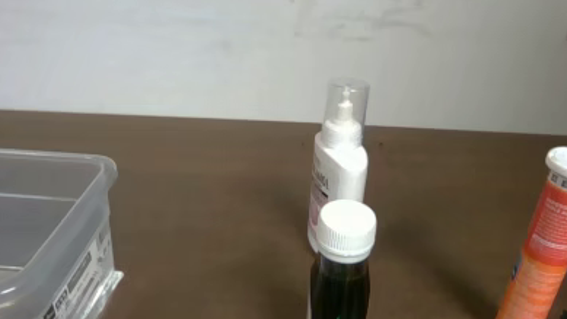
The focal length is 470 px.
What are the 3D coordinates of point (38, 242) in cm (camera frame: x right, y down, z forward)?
(-17.7, 6.0, 34.2)

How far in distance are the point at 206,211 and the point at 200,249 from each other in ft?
0.188

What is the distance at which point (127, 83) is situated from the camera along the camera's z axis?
62.3 centimetres

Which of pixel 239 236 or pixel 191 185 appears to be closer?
pixel 239 236

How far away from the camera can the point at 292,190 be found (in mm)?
480

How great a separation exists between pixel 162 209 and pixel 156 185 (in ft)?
0.148

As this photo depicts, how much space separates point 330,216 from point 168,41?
1.423 ft

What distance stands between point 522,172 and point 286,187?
275mm

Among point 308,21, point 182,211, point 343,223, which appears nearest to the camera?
point 343,223

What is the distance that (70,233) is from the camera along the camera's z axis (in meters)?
0.253

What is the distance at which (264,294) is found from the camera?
0.344 metres

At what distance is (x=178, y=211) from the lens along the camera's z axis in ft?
1.434

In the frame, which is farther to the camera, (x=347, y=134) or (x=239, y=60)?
(x=239, y=60)

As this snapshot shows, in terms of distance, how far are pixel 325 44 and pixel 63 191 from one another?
38.0cm

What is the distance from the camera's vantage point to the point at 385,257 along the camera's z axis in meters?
0.388

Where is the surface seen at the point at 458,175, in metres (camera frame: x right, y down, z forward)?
(0.194, 0.018, 0.520)

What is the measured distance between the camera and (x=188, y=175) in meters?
0.497

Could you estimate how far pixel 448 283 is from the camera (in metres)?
0.361

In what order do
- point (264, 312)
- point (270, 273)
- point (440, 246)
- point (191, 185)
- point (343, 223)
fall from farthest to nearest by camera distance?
point (191, 185)
point (440, 246)
point (270, 273)
point (264, 312)
point (343, 223)

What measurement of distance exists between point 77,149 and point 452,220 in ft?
1.356

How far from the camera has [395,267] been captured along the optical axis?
376mm

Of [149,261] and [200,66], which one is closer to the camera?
[149,261]

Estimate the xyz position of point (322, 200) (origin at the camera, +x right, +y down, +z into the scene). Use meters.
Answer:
(0.030, 0.031, 0.359)
